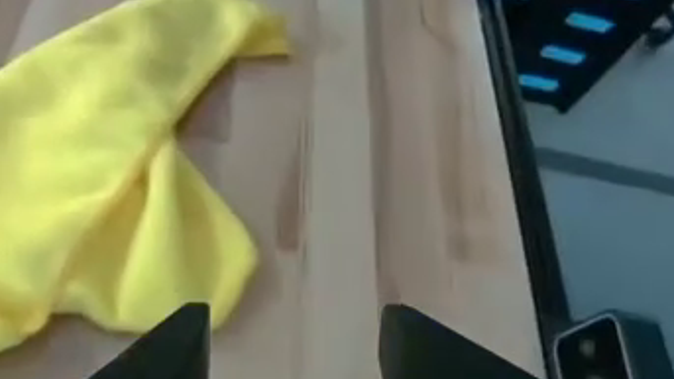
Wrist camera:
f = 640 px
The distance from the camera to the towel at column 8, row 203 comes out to 27.8 cm.
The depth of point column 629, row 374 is 30.0 cm.
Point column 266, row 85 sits 39.7 cm from the camera.
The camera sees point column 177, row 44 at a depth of 36.4 cm.
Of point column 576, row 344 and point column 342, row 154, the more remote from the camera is point column 342, row 154.
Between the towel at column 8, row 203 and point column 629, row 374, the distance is 29.3 cm.
